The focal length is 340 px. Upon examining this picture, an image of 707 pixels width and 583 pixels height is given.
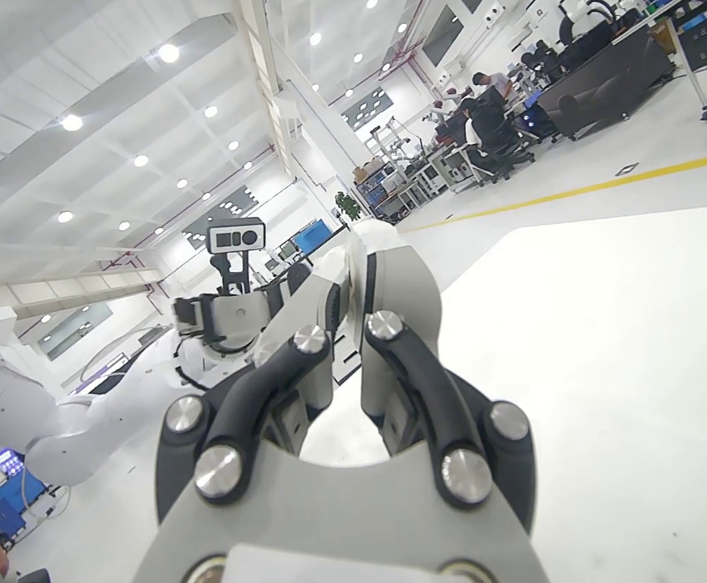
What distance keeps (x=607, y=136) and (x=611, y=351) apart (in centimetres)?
396.9

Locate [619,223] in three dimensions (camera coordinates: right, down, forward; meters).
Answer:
(0.372, -0.093, 0.471)

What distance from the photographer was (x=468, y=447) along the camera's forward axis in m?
0.067

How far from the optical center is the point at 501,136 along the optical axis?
420.5cm

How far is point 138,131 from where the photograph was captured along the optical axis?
3569 millimetres

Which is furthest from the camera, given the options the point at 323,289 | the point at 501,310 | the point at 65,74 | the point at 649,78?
the point at 649,78

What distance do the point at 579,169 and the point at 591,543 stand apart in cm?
357.8

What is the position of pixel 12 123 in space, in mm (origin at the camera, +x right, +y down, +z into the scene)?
(-2866, -1384, 2345)

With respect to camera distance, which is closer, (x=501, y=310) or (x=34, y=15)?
(x=501, y=310)

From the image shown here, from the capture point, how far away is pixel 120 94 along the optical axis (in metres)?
2.939

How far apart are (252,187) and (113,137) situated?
2.610 m

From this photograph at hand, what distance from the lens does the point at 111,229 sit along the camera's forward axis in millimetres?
4922

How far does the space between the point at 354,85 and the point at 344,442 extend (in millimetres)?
6873

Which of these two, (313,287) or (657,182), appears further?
(657,182)

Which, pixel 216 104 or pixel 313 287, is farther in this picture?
pixel 216 104

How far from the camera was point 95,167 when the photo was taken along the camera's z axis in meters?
3.589

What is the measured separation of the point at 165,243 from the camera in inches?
222.47

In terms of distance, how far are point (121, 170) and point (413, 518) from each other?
16.959 feet

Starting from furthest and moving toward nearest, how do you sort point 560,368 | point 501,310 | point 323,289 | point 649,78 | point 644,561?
1. point 649,78
2. point 501,310
3. point 560,368
4. point 644,561
5. point 323,289

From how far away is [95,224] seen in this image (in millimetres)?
4544

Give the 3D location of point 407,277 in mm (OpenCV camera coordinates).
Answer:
(17, -4, 105)

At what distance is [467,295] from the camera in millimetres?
614

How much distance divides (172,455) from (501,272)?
0.611 m
